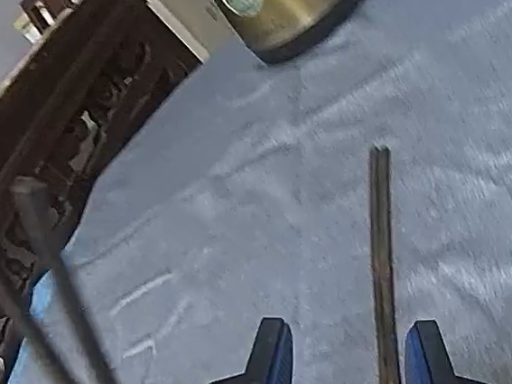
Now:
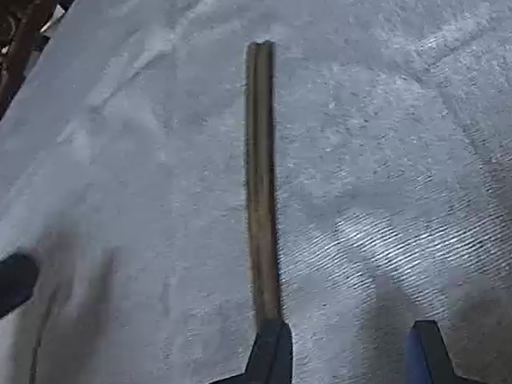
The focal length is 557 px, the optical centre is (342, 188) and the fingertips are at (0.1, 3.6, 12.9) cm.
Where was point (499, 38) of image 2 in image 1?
out of view
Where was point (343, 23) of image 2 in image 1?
[441, 140]
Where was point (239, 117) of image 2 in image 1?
[362, 196]
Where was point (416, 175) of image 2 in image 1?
[489, 236]
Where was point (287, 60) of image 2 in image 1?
[399, 161]
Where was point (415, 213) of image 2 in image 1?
[488, 257]
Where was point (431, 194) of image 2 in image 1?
[498, 247]
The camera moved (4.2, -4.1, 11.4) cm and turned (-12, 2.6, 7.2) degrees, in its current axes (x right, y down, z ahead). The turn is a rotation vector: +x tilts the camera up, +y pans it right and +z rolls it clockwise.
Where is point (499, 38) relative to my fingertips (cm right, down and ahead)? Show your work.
In image 1: out of view, so can't triangulate
Estimated depth ≈ 18.8 cm
Right of the camera ≈ 5.6 cm
Down from the camera ≈ -5.4 cm
Offset = (right, down, depth) - fingertips = (5.6, -5.4, 18.8) - (0.1, 3.6, 12.9) = (5.5, -9.0, 5.9) cm
Between the fingers? no
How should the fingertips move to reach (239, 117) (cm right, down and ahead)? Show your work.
In image 1: (362, 196)
Lens distortion: small
Without the rotation = (362, 196) rotated by (12, -2.6, -7.2) degrees = (330, 77)
Disparity in x = 330 - 239 = 91 px
Pixels from centre = 330 - 342 = -12 px
Depth = (focal length * move right - pixels from centre * move ahead) / disparity = (557 * 4.2 - (-12) * 11.4) / 91 = (2339.4 - (-136.8)) / 91 = 2476.2 / 91 = 27.2 cm
Right of the camera = (x - centre x) * depth / focal length = (239 - 342) * 27.2 / 557 = -5.0 cm
Down from the camera = (y - centre y) * depth / focal length = (117 - 188) * 27.2 / 557 = -3.5 cm
Offset = (right, down, depth) - fingertips = (-5.0, -3.5, 27.2) - (0.1, 3.6, 12.9) = (-5.1, -7.1, 14.3) cm
Between the fingers? no
